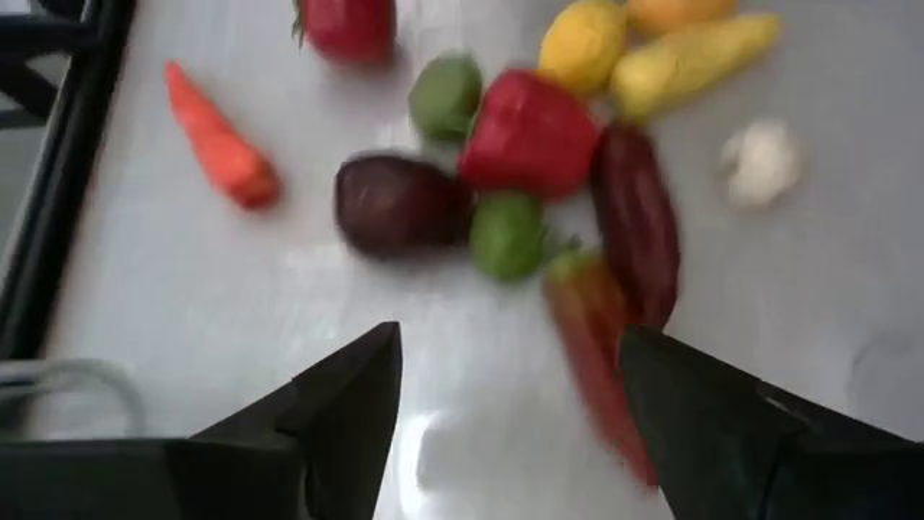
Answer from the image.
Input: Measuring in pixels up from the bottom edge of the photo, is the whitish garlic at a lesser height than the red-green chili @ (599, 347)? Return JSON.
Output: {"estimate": "no"}
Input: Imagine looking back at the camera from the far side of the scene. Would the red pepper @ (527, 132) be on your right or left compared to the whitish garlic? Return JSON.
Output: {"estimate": "right"}
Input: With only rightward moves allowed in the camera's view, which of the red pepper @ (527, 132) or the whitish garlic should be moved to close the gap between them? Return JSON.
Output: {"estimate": "the red pepper"}
